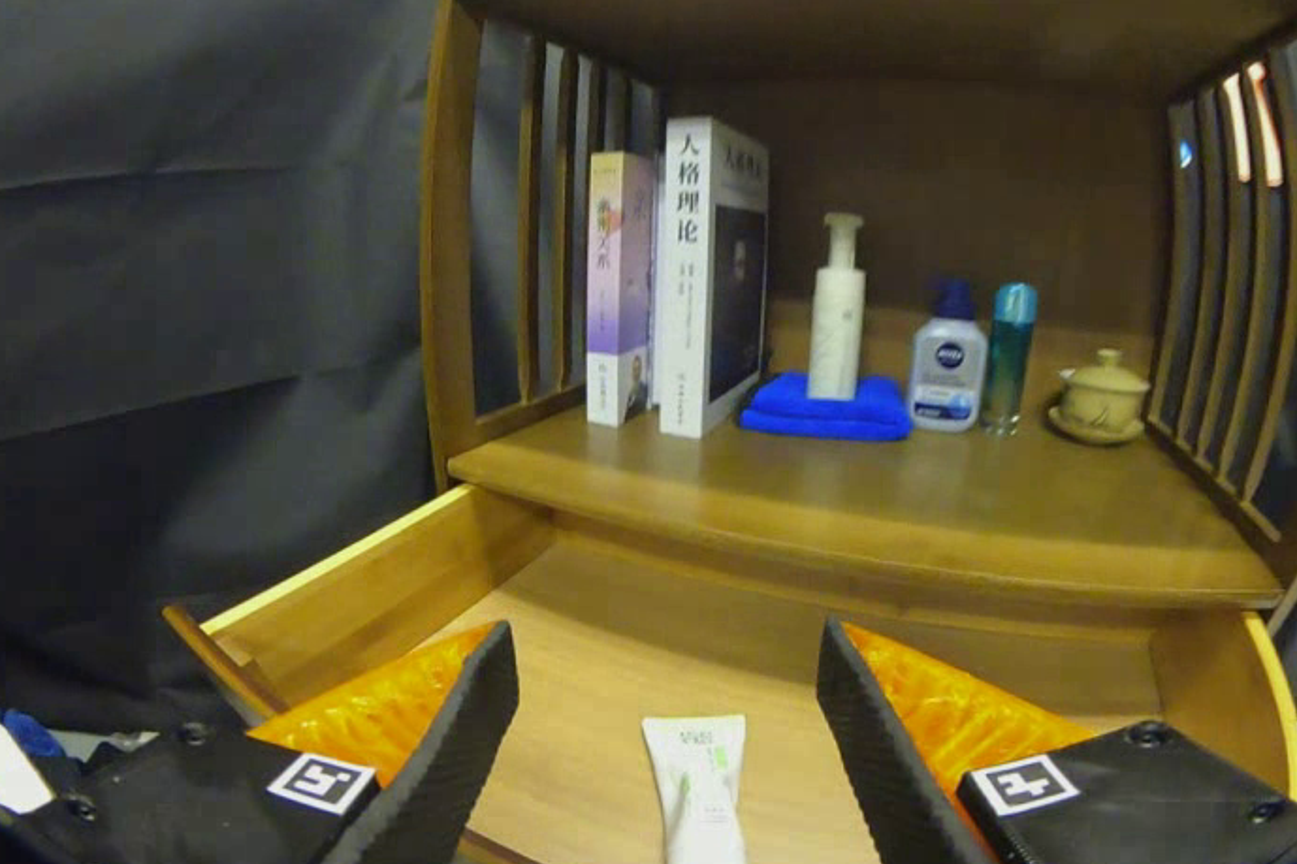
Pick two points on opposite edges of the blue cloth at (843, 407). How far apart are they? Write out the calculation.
Actual size ≈ 12.3 cm
Edges: (748, 403), (906, 410)
Apparent size = sqrt((906 - 748)^2 + (410 - 403)^2) = 158 px
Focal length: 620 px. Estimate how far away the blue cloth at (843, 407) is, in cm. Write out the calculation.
Distance from the camera = focal length * actual size / apparent size = 620 * 12.3 / 158 = 48.3 cm
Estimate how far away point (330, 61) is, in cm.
71.9
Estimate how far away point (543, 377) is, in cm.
50.6
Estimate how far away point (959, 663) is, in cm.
33.5
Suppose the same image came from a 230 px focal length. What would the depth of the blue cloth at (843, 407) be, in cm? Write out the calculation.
Distance from the camera = focal length * actual size / apparent size = 230 * 12.3 / 158 = 17.9 cm
